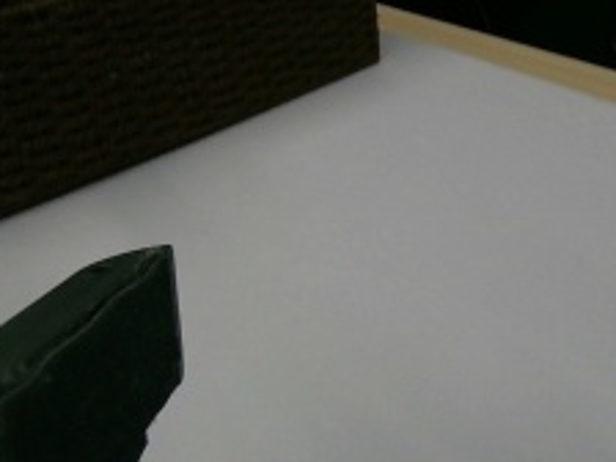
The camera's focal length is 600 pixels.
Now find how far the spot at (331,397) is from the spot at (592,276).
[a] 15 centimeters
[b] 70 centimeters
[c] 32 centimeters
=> [a]
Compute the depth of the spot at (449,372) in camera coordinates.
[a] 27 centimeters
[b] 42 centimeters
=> [a]
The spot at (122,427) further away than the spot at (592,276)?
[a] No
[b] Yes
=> [a]
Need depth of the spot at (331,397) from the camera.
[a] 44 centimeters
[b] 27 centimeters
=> [b]
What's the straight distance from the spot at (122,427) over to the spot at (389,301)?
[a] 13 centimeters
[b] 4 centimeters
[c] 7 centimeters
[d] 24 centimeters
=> [d]
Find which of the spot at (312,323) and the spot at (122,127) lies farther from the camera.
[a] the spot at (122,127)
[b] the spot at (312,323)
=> [a]
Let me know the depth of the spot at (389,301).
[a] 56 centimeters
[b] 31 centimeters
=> [b]
